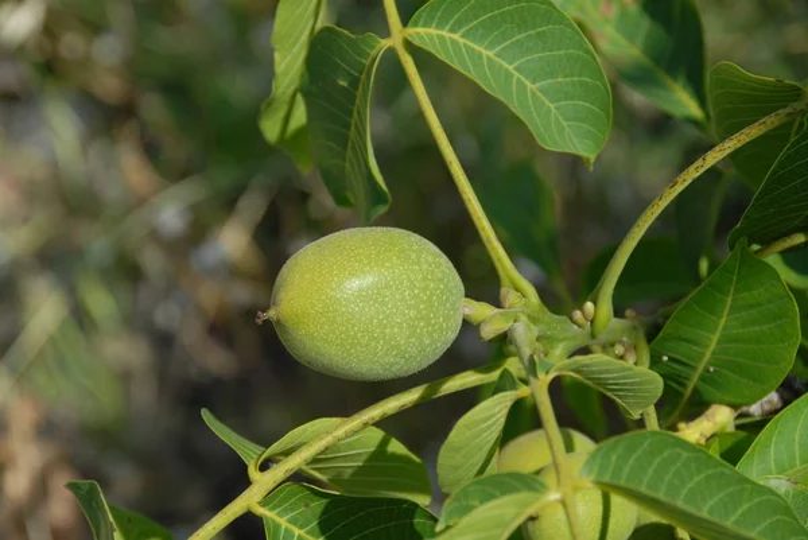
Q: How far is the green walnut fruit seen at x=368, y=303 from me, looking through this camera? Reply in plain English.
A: 12.9 inches.
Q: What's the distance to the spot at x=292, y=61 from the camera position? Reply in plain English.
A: I'd say 15.2 inches.
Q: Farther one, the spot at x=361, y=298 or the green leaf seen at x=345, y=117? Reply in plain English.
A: The green leaf seen at x=345, y=117 sits farther back.
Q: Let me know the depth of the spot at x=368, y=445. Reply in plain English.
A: 13.8 inches.
